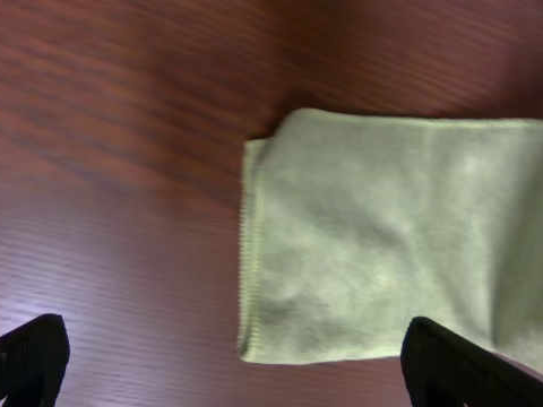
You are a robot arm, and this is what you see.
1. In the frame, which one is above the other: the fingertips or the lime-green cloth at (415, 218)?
the lime-green cloth at (415, 218)
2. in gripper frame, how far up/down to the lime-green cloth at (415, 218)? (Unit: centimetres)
4.3 cm down
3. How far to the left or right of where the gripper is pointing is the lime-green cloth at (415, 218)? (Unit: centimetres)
12.3 cm to the right
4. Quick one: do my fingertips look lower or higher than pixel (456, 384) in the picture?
higher
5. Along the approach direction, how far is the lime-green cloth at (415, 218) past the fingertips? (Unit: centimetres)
14.4 cm
